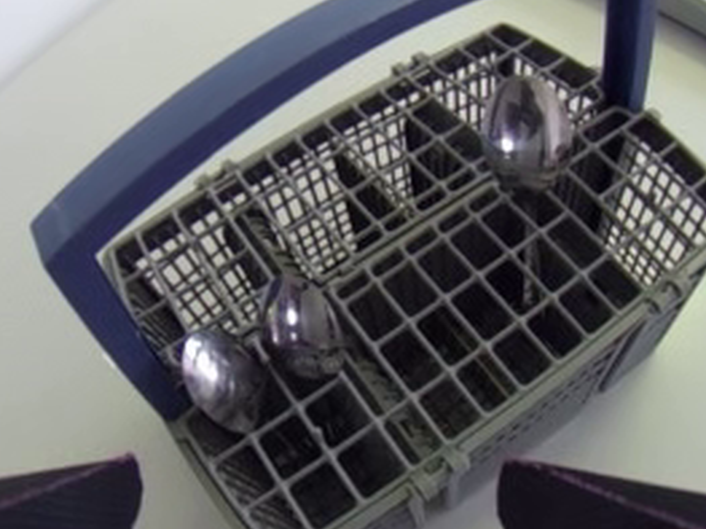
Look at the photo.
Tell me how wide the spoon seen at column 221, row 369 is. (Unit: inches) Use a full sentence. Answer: The spoon seen at column 221, row 369 is roughly 1.2 inches across.
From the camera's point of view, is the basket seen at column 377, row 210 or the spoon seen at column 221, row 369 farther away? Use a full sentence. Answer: As for the spoon seen at column 221, row 369 and the basket seen at column 377, row 210, the farther away is the basket.
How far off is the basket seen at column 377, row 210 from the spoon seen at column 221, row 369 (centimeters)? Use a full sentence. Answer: Between the spoon seen at column 221, row 369 and the basket seen at column 377, row 210, the distance is 9.4 centimeters.
